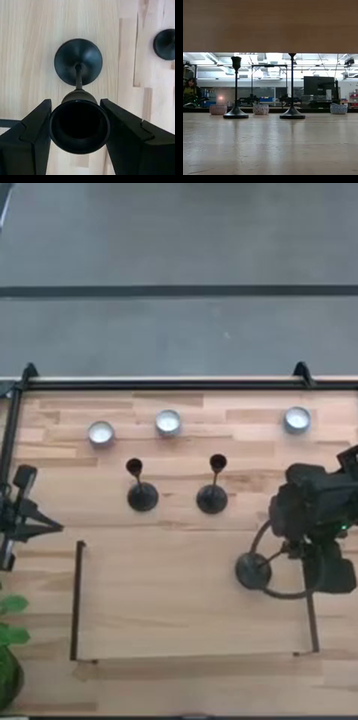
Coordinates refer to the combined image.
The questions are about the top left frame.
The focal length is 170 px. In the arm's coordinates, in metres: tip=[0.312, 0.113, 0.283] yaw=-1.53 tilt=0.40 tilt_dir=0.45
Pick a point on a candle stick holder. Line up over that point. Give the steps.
Candle stick holder: pixel (78, 123)
Where the gripper would land: (79, 108)
Offset right in the image: about 0.001 m
Offset up in the image: about -0.007 m
Image right, in the arm's axes = (cos(yaw), sin(yaw)) = (cos(-1.53), sin(-1.53)) = (0.041, -0.999)
Image up, in the arm's axes = (-sin(yaw), cos(yaw)) = (0.999, 0.041)
Move = offset right * image right + offset up * image up = 0.001 * (0.041, -0.999) + (-0.007) * (0.999, 0.041) = (-0.007, -0.001) m
Goal = tip + move = (0.312, 0.113) + (-0.007, -0.001) = (0.305, 0.112) m
Distance to move = sqrt((-0.007)^2 + (-0.001)^2) = 0.007 m
Lined up before moving (within 0.02 m)? 0.007 < 0.02, so yes
